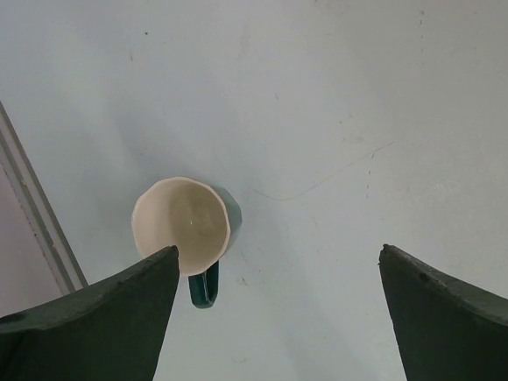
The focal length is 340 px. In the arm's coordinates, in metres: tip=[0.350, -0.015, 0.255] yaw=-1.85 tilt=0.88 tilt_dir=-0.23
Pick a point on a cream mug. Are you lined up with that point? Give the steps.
Cream mug: pixel (191, 215)
Going straight down, the gripper lands at: (294, 228)
Offset right in the image ≈ -0.114 m
Offset up in the image ≈ 0.016 m
Image right, in the arm's axes = (cos(yaw), sin(yaw)) = (cos(-1.85), sin(-1.85)) = (-0.276, -0.961)
Image up, in the arm's axes = (-sin(yaw), cos(yaw)) = (0.961, -0.276)
Move = offset right × image right + offset up × image up = -0.114 × (-0.276, -0.961) + 0.016 × (0.961, -0.276) = (0.047, 0.105) m
New position = tip + move = (0.350, -0.015) + (0.047, 0.105) = (0.397, 0.090) m
Distance to move = √(0.047² + 0.105²) = 0.115 m
Lined up (within 0.02 m)? 0.115 ≥ 0.02, so no
